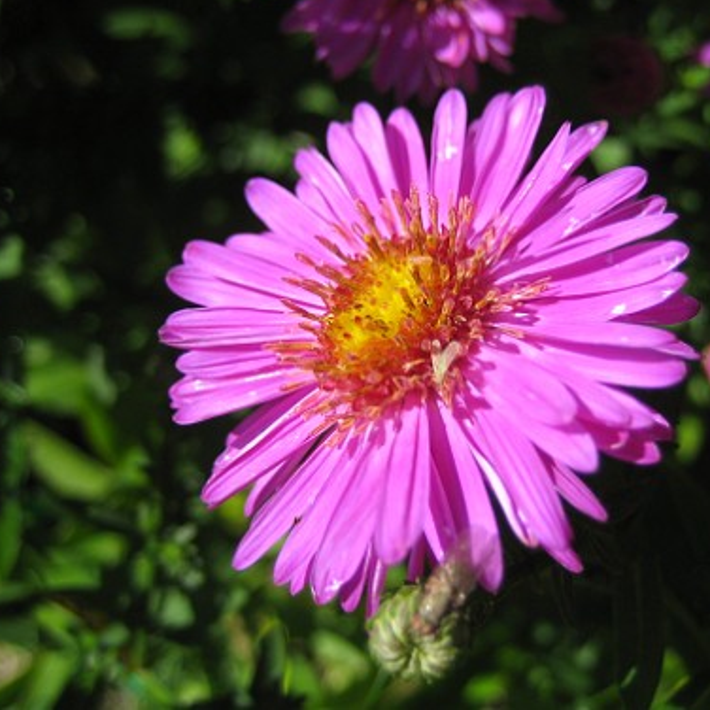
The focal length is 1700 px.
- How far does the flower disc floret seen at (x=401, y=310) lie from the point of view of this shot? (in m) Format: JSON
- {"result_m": 0.108}
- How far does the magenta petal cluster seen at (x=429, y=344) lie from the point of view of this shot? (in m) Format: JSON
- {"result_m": 0.106}
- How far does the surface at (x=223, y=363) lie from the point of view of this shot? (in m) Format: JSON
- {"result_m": 0.106}
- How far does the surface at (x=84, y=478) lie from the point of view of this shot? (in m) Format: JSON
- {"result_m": 0.167}
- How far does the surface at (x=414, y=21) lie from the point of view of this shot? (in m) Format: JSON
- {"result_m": 0.124}
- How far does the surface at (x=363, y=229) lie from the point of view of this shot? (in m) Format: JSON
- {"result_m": 0.111}
